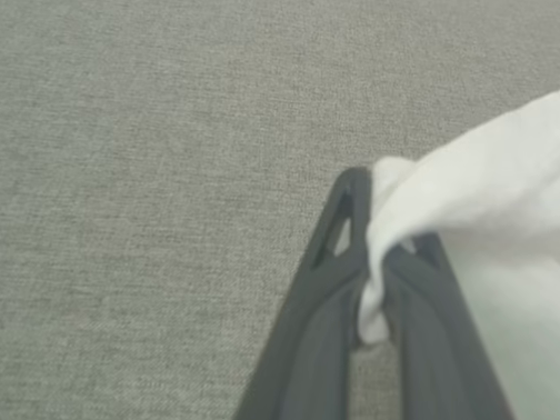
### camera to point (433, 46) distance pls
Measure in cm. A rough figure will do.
About 31 cm

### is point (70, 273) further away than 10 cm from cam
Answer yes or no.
Yes

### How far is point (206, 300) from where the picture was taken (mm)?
About 193 mm

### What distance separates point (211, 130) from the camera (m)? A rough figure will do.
About 0.24 m

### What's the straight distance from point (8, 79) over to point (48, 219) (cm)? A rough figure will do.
About 9 cm

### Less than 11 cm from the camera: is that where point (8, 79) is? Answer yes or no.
No

